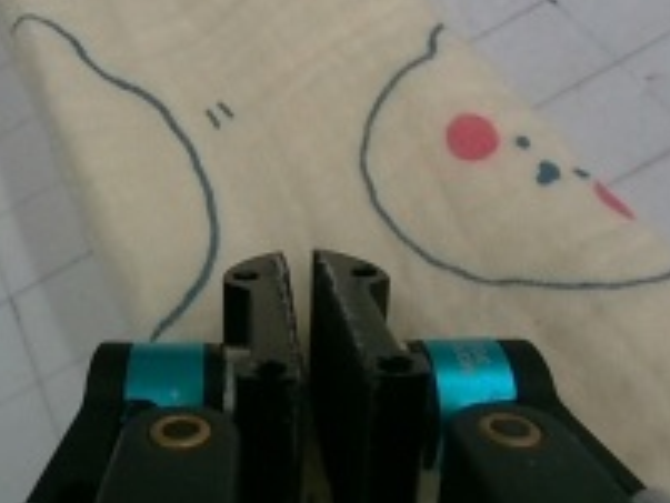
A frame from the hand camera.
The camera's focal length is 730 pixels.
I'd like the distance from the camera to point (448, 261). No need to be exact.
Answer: 11 cm
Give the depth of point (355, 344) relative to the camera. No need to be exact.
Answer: 8 cm
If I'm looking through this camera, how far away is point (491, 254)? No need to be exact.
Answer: 11 cm
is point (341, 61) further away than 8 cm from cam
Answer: Yes
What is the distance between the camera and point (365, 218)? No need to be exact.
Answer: 11 cm
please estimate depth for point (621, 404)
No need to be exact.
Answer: 9 cm
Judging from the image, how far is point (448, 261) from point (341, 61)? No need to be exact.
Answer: 4 cm
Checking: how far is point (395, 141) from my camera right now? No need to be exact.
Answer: 12 cm
